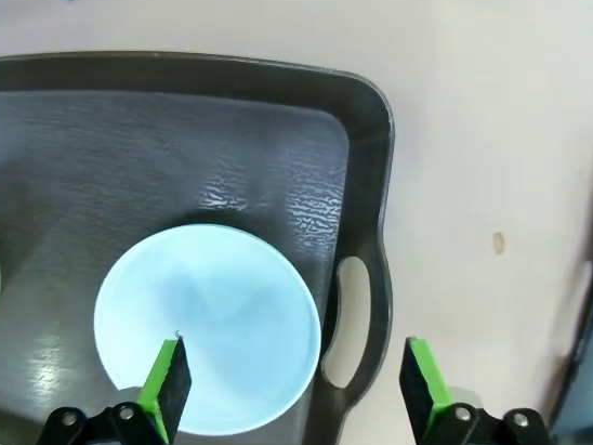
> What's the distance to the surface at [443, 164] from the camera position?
239 mm
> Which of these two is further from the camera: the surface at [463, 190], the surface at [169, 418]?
the surface at [463, 190]
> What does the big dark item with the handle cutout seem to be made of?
Plastic, by the look of it
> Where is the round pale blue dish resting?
The pale blue dish is on the black tray.
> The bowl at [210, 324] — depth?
194 mm
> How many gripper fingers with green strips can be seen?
Two
